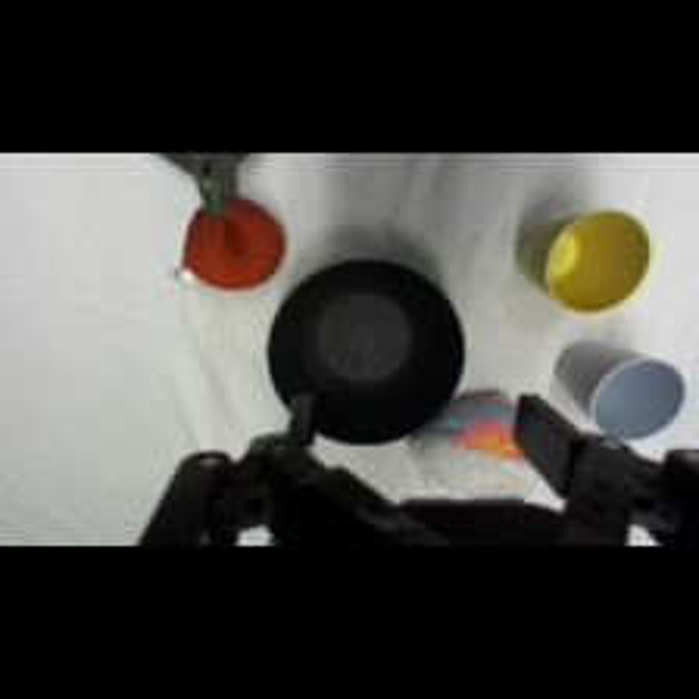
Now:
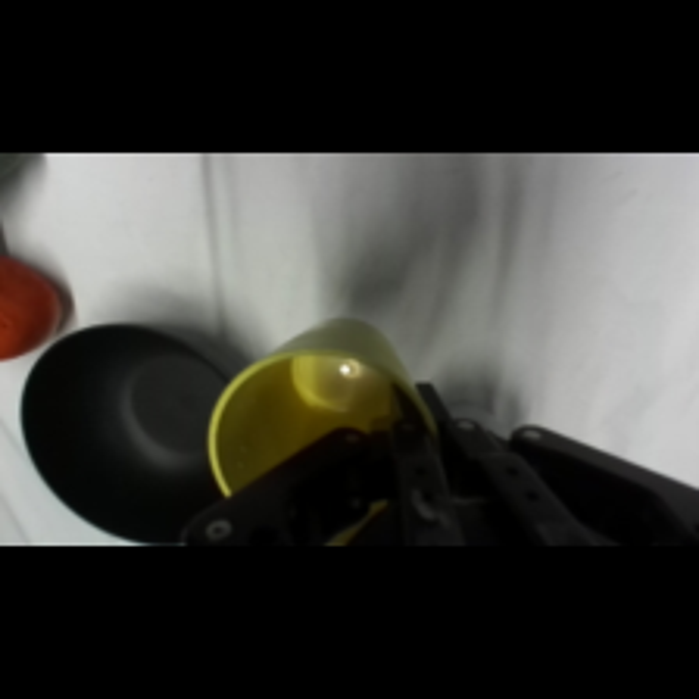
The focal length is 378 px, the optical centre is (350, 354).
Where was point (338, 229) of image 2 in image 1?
[519, 195]
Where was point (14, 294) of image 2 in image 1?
[271, 232]
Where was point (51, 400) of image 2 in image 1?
[286, 321]
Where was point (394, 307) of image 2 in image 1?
hidden
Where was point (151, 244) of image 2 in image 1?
[365, 199]
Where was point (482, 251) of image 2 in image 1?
hidden
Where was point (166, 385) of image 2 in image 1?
[356, 317]
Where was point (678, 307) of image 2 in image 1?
out of view
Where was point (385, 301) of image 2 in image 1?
hidden
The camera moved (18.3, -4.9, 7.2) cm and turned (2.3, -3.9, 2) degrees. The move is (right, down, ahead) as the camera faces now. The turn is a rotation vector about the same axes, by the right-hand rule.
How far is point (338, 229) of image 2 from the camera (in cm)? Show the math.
In image 1: (519, 195)
Lens distortion: small
Without the rotation = (519, 195) rotated by (-2.3, 3.9, -2) degrees = (542, 201)
Disparity in x = 542 - 338 = 204 px
Pixels from centre = 542 - 350 = 192 px
Depth = (focal length * move right - pixels from centre * move ahead) / disparity = (378 * 18.3 - 192 * 7.2) / 204 = (6917.4 - 1382.4) / 204 = 5535 / 204 = 27.1 cm
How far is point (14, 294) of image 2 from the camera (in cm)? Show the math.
In image 1: (271, 232)
Lens distortion: small
Without the rotation = (271, 232) rotated by (-2.3, 3.9, -2) degrees = (294, 252)
Disparity in x = 294 - 14 = 280 px
Pixels from centre = 294 - 350 = -56 px
Depth = (focal length * move right - pixels from centre * move ahead) / disparity = (378 * 18.3 - (-56) * 7.2) / 280 = (6917.4 - (-403.2)) / 280 = 7320.6 / 280 = 26.1 cm
